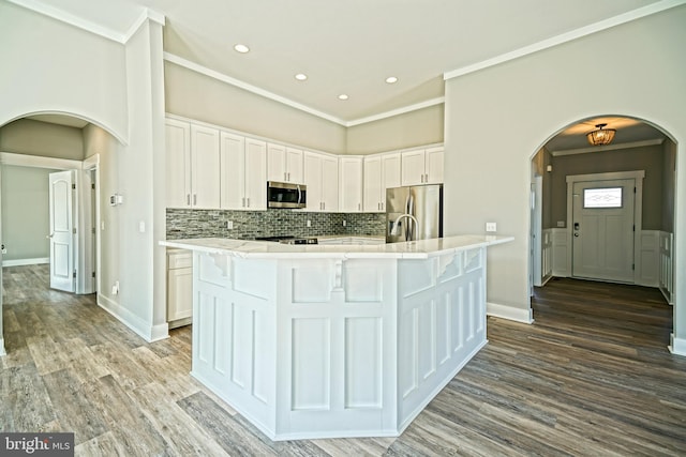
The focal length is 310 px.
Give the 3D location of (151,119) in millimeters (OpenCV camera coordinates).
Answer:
(-1932, -1104, 3154)

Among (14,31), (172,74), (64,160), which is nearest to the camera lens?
(14,31)

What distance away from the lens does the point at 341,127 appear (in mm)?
6367

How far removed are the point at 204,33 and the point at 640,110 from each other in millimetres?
4508

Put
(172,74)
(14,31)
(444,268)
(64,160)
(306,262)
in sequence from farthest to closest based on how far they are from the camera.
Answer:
1. (64,160)
2. (172,74)
3. (14,31)
4. (444,268)
5. (306,262)

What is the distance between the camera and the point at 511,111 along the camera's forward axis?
3809 millimetres

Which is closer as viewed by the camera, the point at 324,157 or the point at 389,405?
the point at 389,405

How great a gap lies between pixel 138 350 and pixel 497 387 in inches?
126

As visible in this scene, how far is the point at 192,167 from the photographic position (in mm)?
3748

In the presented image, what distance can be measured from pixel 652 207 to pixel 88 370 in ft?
28.8

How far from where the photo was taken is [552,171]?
7055 mm

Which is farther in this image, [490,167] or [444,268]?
[490,167]

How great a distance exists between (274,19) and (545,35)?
2.89 m

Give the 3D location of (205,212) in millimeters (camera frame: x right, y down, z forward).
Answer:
(-1853, -216, 4203)

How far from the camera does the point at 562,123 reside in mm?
3469

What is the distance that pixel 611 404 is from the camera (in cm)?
216

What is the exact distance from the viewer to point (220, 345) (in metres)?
2.23

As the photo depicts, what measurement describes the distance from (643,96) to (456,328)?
9.56 feet

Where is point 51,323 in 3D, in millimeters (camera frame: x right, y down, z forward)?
(-3462, 1135, 3717)

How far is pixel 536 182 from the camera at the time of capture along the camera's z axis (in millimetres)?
5871

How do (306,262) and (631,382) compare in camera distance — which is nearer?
(306,262)

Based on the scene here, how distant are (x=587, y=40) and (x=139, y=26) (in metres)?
4.67

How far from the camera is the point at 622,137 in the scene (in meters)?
5.80
